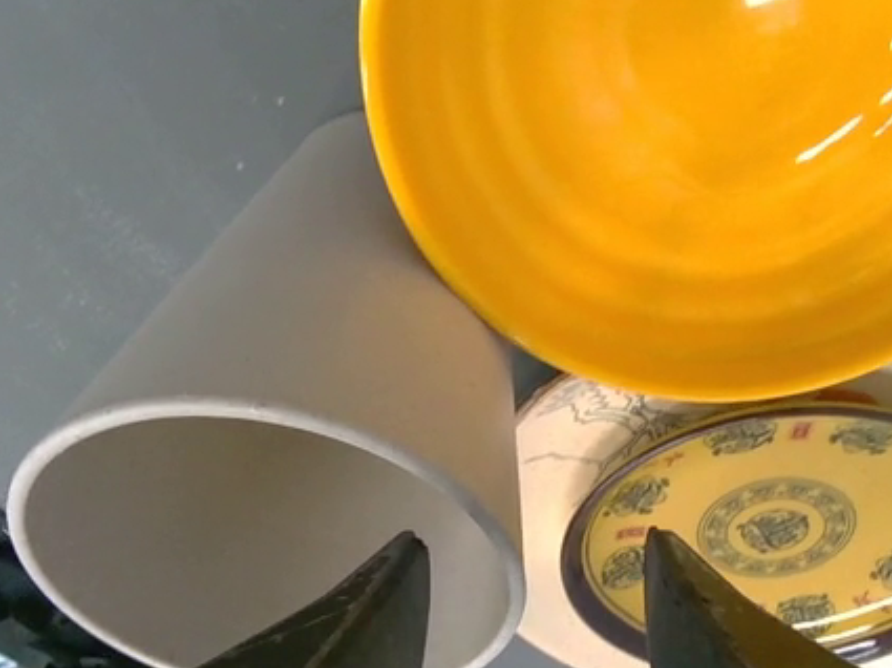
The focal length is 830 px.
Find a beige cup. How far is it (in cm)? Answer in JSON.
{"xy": [307, 406], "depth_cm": 11.5}
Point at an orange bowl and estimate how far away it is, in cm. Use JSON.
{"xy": [716, 160], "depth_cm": 17.1}
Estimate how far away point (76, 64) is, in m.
0.207
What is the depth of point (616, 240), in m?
0.172
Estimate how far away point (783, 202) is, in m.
0.172
